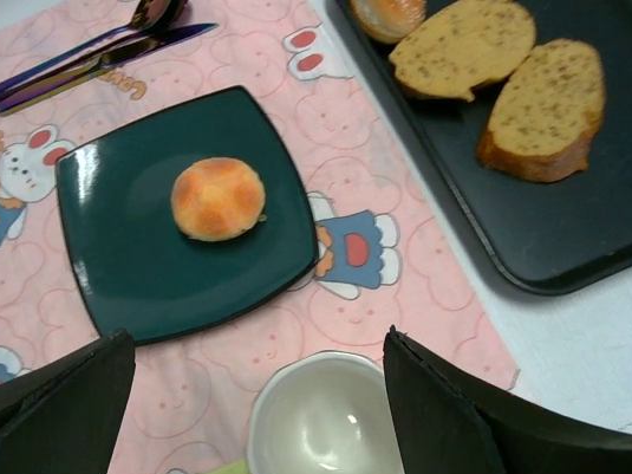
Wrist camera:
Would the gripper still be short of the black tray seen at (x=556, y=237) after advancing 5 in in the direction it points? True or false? True.
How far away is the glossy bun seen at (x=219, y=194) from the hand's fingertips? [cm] 19.6 cm.
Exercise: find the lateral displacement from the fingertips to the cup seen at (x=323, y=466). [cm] 3.5 cm right.
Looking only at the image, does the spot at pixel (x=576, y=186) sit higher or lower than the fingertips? Higher.
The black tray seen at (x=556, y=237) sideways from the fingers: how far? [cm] 20.7 cm right.
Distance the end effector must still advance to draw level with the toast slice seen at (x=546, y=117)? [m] 0.229 m.
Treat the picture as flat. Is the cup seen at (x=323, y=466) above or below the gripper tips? Below.
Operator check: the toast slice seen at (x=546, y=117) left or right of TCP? Right.
